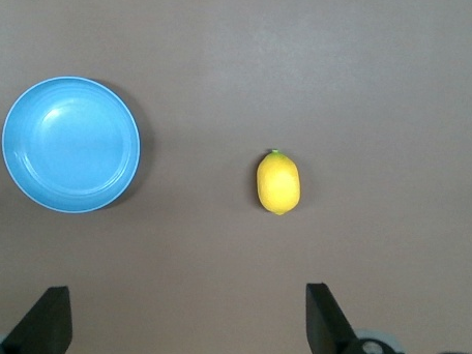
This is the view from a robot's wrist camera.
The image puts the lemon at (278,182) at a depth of 21 inches.
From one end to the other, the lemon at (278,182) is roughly 4 inches.
